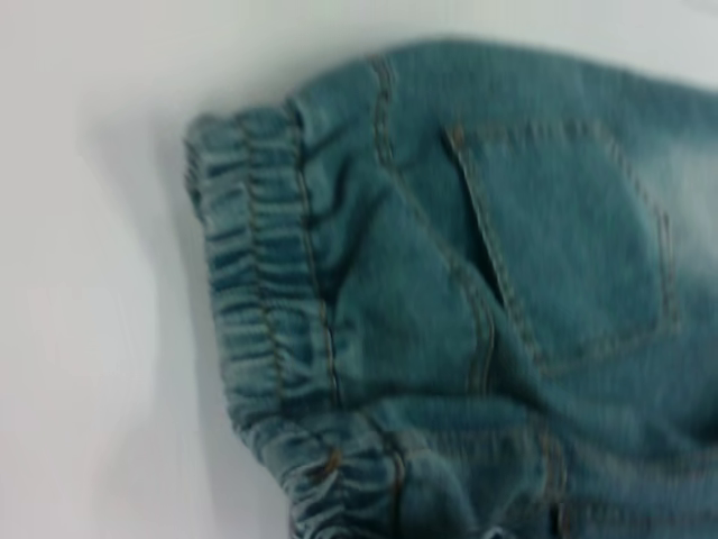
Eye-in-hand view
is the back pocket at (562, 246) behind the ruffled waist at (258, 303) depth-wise Yes.
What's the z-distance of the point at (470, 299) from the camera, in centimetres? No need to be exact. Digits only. 27
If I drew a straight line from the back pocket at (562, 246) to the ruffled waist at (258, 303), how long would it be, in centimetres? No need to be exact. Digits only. 16
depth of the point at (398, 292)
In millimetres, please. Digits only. 260
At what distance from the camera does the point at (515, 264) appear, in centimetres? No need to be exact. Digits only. 31
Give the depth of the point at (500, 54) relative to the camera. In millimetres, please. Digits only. 343
